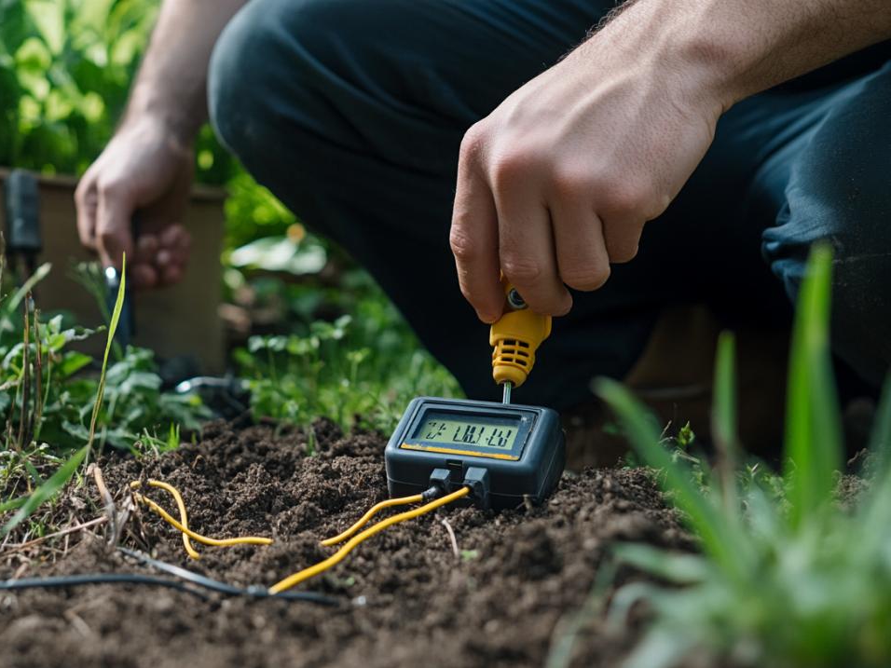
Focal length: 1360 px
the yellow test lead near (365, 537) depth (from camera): 64.2 cm
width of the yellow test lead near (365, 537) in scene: 0.4 cm
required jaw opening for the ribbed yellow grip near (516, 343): 2.8 cm
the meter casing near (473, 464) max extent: 9.2 cm
